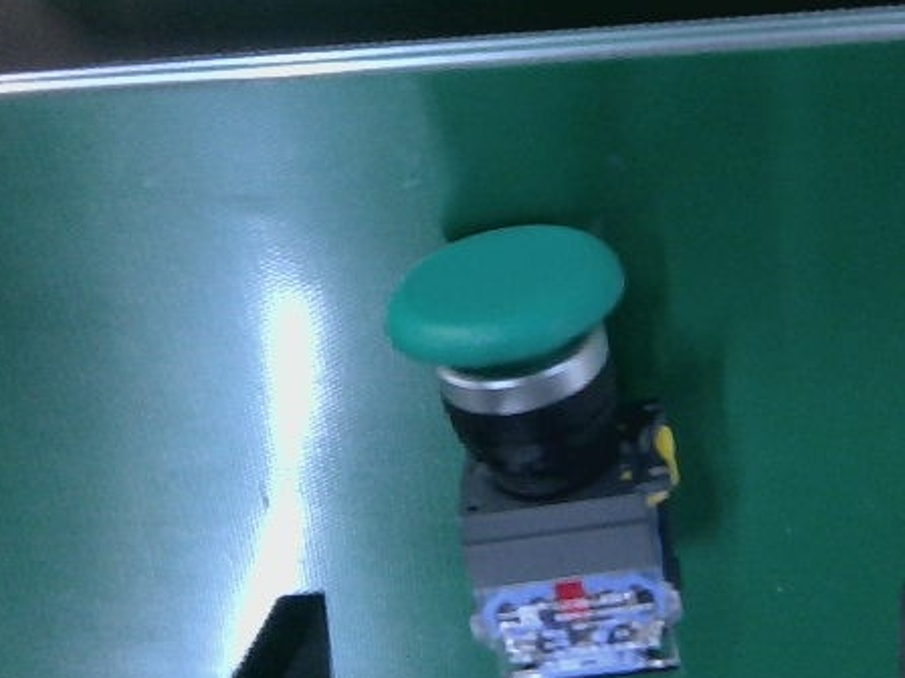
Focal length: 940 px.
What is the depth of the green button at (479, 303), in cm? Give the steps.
Actual size ≈ 3.9 cm
Opposite edges: (389, 326), (620, 268)
Apparent size = sqrt((620 - 389)^2 + (326 - 268)^2) = 238 px
Distance = focal length * actual size / apparent size = 940 * 3.9 / 238 = 15.4 cm
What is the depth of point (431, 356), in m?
0.148
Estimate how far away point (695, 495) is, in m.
0.182
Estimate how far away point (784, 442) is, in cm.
17.6
